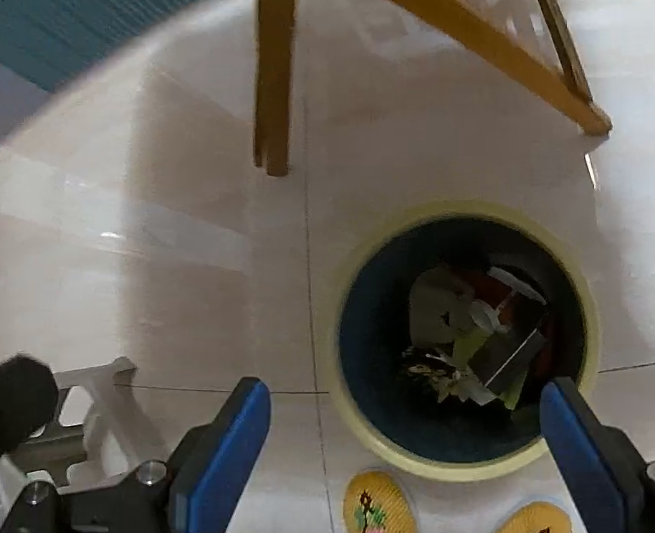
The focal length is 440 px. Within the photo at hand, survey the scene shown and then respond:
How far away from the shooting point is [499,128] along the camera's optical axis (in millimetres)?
559

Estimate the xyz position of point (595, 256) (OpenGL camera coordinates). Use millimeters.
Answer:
(339, 13, -487)

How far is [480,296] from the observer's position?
0.469 meters

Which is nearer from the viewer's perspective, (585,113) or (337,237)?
(585,113)

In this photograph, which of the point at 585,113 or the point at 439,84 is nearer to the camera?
the point at 585,113

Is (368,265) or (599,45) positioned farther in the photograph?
(599,45)

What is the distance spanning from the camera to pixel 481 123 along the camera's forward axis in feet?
1.875

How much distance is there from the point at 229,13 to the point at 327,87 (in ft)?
1.187

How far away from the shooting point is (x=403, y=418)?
40.6cm

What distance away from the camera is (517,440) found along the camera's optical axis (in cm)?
34.1

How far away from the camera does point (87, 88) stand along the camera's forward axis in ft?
3.422

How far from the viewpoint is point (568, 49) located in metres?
0.396

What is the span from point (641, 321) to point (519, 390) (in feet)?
0.638

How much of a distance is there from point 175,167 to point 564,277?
28.81 inches

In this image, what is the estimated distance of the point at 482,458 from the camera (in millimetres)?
331

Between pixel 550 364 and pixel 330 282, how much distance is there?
0.336 meters

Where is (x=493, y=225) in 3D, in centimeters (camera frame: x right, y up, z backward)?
(13.9, 3.5, -35.1)

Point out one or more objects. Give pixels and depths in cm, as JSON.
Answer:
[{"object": "slippers", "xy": [386, 526], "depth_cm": 52.4}, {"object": "trash bin", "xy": [465, 346], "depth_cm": 46.6}]
